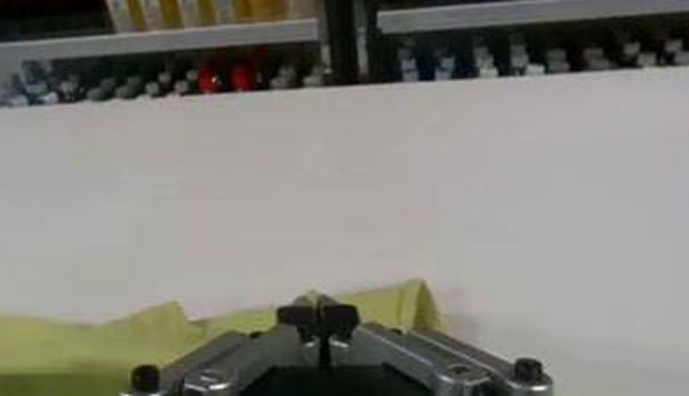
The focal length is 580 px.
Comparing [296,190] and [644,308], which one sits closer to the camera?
[644,308]

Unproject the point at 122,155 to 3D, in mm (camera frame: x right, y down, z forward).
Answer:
(-207, -39, 526)

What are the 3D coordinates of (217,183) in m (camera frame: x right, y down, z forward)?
(-0.105, -0.012, 0.473)

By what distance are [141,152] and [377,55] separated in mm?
623

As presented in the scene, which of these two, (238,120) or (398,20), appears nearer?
(238,120)

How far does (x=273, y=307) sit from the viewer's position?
1.149 feet

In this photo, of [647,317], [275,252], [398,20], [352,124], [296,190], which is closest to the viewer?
[647,317]

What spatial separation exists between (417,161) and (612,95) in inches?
7.76

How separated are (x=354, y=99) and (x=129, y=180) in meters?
0.23

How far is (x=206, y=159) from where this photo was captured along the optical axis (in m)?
0.51

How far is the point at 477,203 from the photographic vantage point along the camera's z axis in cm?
41.8

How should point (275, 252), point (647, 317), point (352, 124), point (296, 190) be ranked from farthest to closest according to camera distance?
1. point (352, 124)
2. point (296, 190)
3. point (275, 252)
4. point (647, 317)

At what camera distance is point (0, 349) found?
1.046 feet

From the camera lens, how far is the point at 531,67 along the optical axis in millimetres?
1087

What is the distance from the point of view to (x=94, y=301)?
0.37 m

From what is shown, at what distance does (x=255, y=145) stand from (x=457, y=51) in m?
0.83

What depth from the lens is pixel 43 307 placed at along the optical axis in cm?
36.5

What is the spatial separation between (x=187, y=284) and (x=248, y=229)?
63 millimetres

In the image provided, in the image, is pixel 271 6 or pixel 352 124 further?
pixel 271 6

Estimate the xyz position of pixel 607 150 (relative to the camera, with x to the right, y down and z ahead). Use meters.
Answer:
(0.200, -0.036, 0.459)

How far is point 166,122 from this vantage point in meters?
0.58

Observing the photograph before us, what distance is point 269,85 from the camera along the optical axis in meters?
1.23

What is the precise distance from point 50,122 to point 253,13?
1.891ft
